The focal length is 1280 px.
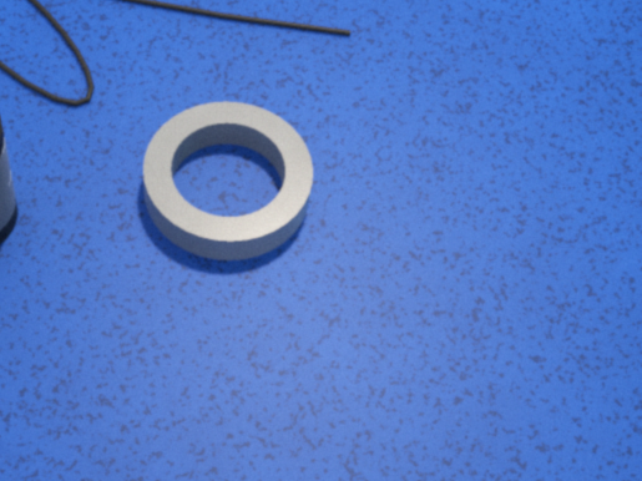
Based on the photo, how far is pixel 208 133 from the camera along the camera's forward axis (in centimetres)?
87.1

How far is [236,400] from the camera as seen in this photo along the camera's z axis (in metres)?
0.784

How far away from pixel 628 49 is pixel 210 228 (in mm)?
362

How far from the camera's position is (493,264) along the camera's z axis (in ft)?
2.804

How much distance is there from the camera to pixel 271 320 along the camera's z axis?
2.677 feet

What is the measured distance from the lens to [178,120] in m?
0.863

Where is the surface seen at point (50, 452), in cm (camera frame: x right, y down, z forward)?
(-16.0, 12.6, 75.5)

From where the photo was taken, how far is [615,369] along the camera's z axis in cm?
82.2

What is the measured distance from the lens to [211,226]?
82.1 centimetres

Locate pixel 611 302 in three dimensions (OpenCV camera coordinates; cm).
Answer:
(19.0, 4.0, 84.8)

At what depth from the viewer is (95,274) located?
2.694ft

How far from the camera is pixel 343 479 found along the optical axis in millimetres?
765

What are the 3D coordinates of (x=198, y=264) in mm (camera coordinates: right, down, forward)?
(-80, 16, 833)
